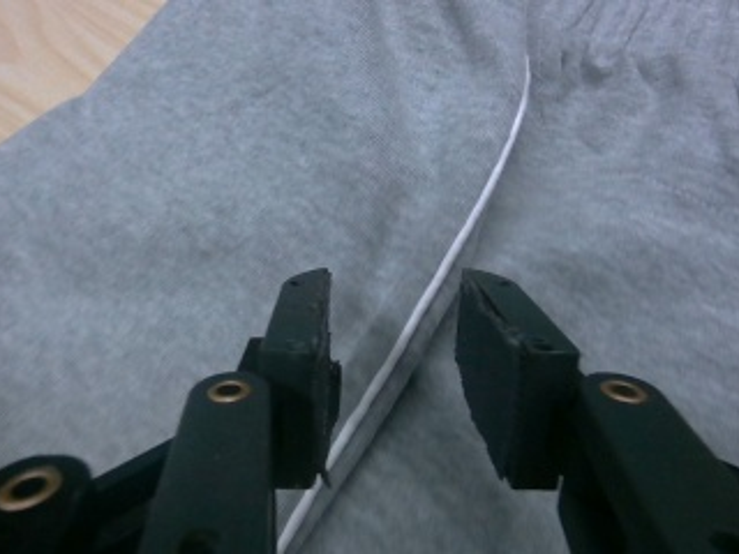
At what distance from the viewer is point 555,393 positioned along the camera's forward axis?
0.239ft

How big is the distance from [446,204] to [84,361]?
9.8cm

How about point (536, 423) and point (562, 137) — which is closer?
point (536, 423)

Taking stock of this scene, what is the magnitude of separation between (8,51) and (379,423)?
228 mm

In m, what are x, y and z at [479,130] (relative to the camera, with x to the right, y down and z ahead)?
(0.033, -0.044, 0.151)

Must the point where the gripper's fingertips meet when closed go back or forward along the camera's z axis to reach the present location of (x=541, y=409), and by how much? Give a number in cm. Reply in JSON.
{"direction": "back", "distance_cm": 3.9}

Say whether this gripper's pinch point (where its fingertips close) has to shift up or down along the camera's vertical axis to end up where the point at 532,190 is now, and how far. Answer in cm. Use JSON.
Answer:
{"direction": "up", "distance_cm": 3.1}

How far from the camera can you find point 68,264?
132 millimetres

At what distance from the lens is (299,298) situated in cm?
8.8

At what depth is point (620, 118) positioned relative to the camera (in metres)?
0.161

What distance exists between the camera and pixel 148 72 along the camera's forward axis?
16.5 cm

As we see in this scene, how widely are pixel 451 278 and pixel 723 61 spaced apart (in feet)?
0.431

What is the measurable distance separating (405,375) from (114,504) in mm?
66

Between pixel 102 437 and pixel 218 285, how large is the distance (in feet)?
0.141

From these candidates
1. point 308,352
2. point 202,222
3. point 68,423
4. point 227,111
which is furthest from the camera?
point 227,111

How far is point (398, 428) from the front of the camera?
12.3 cm

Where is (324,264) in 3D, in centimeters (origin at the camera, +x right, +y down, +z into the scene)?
(-1.1, -0.3, 12.4)

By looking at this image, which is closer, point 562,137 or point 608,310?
point 608,310

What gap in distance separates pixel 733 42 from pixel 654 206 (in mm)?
92

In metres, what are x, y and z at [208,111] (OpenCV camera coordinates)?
(-0.051, -0.052, 0.157)

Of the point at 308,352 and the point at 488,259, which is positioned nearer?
the point at 308,352

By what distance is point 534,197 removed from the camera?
143mm

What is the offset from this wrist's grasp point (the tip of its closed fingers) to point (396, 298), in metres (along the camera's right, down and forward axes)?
(0.002, -0.001, 0.004)

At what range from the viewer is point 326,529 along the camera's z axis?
115mm

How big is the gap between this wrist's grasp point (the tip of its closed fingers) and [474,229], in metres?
0.030

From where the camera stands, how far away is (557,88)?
17.2 cm

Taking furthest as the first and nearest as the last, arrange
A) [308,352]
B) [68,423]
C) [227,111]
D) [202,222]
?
[227,111] → [202,222] → [68,423] → [308,352]
